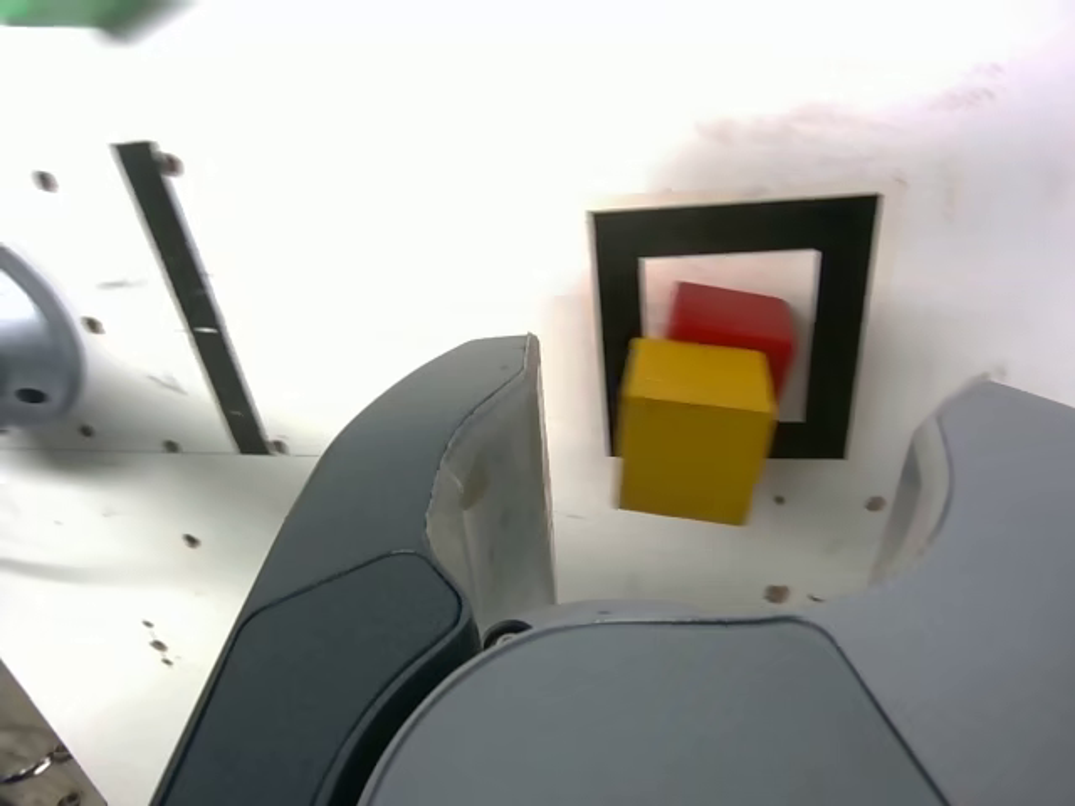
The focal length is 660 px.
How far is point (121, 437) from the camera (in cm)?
34.5
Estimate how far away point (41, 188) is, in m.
0.279
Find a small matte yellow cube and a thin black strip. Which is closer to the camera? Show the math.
Small matte yellow cube: pixel (696, 402), depth ≈ 17.9 cm
Thin black strip: pixel (162, 217), depth ≈ 27.4 cm
Compare the depths: 17.9 < 27.4
Closer: small matte yellow cube
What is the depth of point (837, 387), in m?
0.251
